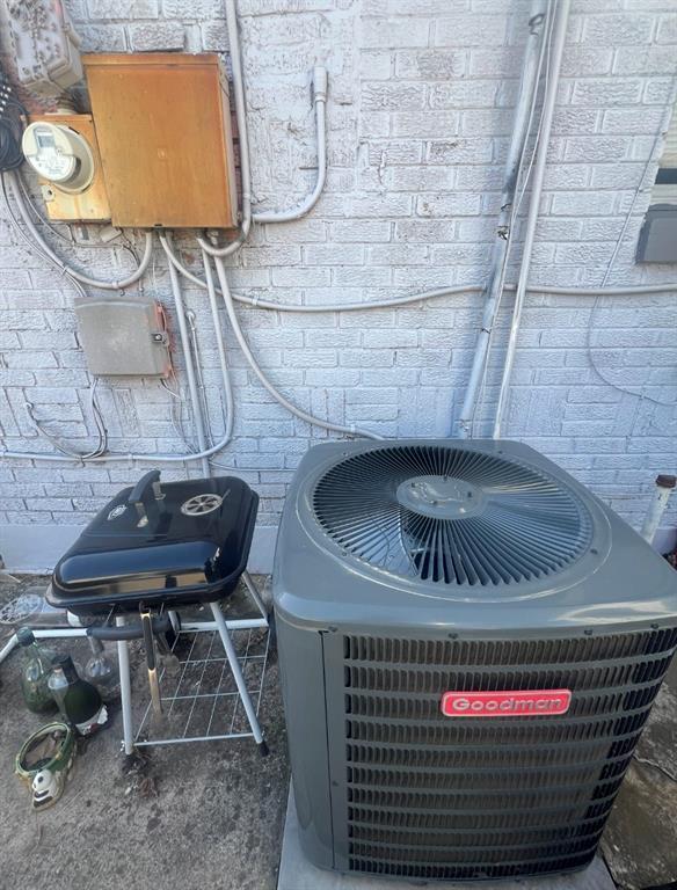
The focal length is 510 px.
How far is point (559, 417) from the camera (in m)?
1.604
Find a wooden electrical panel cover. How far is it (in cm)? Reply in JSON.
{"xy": [165, 138], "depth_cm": 122.4}
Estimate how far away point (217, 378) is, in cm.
158.3
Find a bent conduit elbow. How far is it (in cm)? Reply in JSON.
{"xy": [321, 157], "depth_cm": 132.2}
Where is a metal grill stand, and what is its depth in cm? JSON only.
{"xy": [206, 683], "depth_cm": 146.0}
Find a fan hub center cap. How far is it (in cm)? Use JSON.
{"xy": [441, 496], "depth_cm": 96.5}
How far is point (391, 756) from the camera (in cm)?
86.1
